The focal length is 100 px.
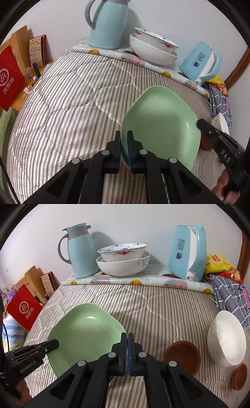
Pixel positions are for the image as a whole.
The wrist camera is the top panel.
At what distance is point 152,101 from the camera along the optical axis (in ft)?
0.533

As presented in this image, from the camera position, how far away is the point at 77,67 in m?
0.222

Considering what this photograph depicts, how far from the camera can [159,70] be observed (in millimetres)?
283

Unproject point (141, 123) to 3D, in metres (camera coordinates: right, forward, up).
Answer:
(0.028, 0.146, -0.023)

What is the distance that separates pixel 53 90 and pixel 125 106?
0.543ft

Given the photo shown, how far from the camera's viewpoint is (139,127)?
0.143m

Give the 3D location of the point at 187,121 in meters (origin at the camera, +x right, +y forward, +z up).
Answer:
(0.129, 0.162, -0.025)

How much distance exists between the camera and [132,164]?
0.068 meters

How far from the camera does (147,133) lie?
146 mm

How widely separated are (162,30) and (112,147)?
482 mm

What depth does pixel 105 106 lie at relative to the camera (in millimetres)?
185

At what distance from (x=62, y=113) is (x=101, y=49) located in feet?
0.724

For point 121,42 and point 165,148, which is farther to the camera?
point 121,42

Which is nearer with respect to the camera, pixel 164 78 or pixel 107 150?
pixel 107 150

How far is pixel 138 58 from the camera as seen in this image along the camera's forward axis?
29.4 centimetres

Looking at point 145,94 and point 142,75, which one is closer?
point 145,94

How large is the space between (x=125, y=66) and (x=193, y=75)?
0.305 metres
